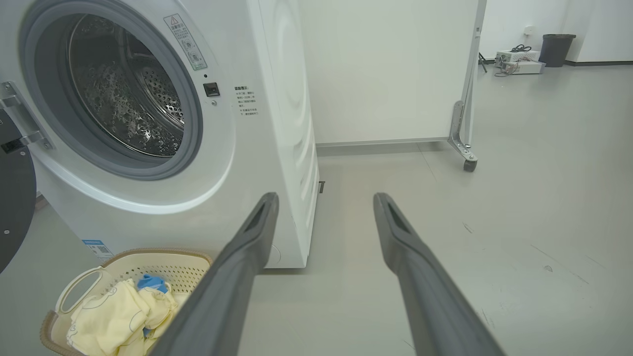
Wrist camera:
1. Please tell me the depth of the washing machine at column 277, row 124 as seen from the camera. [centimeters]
41.9
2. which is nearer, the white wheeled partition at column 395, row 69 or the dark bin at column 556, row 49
white wheeled partition
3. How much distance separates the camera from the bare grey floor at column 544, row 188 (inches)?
32.0
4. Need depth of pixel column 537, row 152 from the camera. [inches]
39.4
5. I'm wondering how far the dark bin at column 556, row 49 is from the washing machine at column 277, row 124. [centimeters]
298.3
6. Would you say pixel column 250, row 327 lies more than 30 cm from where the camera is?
yes
